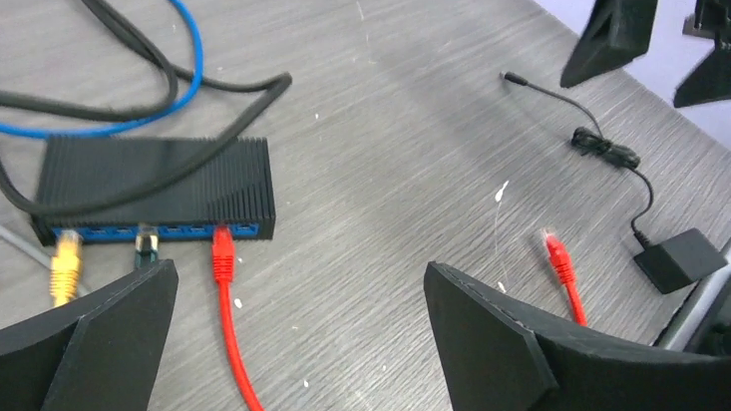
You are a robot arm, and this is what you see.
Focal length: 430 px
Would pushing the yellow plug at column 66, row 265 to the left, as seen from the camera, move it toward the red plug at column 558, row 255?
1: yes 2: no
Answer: 2
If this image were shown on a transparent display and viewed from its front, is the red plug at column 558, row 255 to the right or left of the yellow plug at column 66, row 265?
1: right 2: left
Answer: 1
